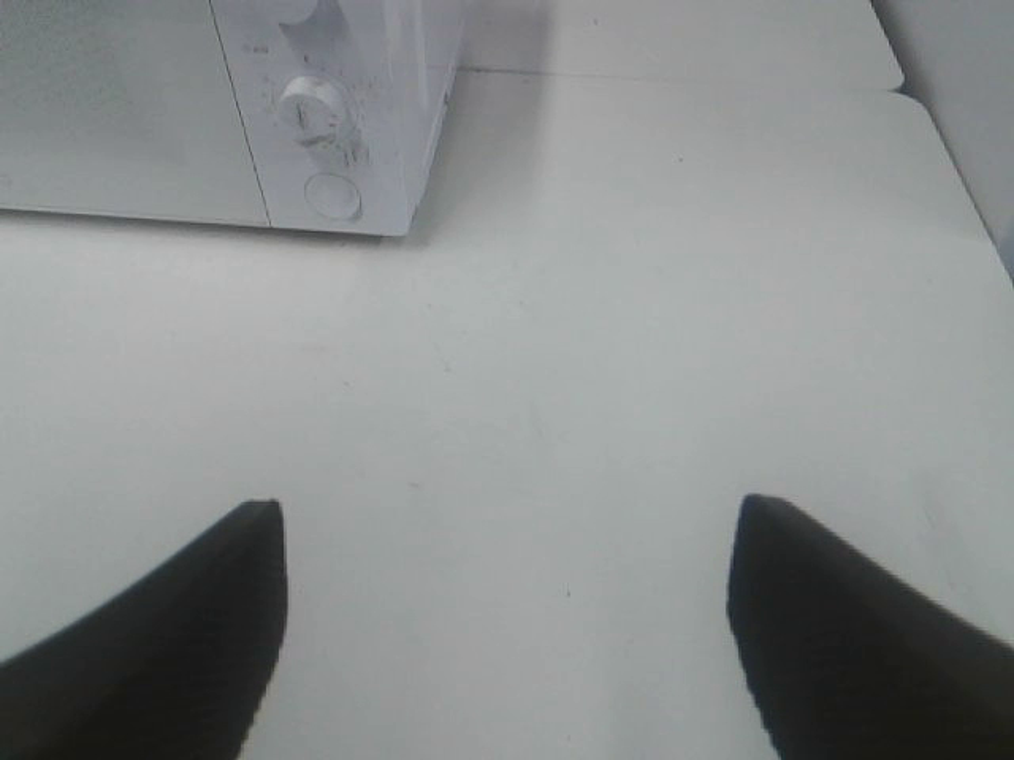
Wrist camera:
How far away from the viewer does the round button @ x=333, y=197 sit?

Approximately 19.9 inches.

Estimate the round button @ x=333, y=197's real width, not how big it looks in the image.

About 1.4 inches, judging by the image.

